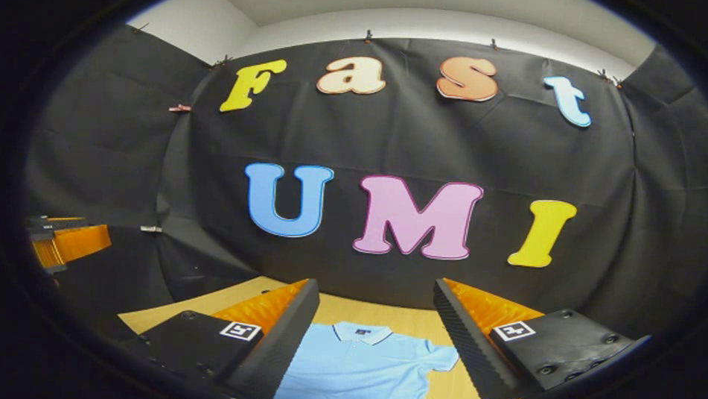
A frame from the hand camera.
Between point <219, 291> and point <374, 61>, the one more in the foreground is point <374, 61>.
Point <391, 294> sits 798 mm from the camera.
The scene depth at point <371, 136> is 701 mm.
The camera is separated from point <264, 230> by 826 mm.
When point <409, 174> and point <236, 155> are compared by distance to the camera, the closer is point <409, 174>.
Measured in 3D, the distance from point <264, 230> to point <391, 294> is 529 mm.
